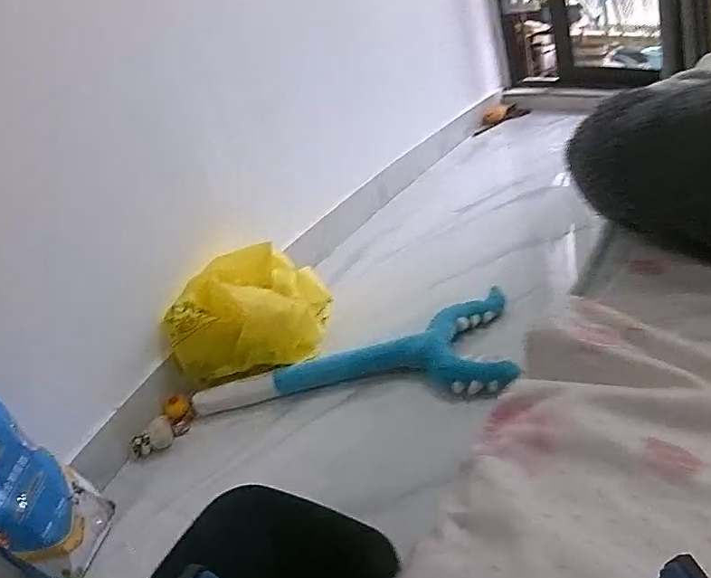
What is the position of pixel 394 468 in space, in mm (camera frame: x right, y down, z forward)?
(57, 271, 812)

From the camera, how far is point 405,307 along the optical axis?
116.1cm

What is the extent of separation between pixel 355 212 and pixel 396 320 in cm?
50.7

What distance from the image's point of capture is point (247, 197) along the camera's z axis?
1253mm

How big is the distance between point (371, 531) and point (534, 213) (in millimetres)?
1130

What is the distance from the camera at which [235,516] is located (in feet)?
1.625

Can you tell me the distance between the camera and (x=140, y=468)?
99.2 cm

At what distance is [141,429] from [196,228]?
0.427 m

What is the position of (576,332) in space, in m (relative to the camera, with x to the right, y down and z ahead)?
(0.120, 0.021, 0.286)

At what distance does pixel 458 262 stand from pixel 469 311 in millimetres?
247

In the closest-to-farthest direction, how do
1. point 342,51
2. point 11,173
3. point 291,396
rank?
point 11,173, point 291,396, point 342,51

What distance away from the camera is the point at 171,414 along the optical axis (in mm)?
1060

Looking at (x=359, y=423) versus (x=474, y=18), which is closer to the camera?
(x=359, y=423)

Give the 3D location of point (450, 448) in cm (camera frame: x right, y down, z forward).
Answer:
(14.3, 24.1, 81.4)

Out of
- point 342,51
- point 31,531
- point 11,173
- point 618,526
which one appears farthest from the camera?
point 342,51

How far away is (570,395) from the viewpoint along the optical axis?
0.257 metres

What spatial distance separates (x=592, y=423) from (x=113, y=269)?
0.966 metres

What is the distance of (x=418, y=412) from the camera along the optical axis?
2.947 ft

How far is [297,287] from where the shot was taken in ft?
3.791

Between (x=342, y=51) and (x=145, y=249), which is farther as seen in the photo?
(x=342, y=51)

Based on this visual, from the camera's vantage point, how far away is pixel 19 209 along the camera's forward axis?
2.750ft

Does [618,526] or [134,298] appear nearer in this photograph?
[618,526]

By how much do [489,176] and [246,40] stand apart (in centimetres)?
83.8
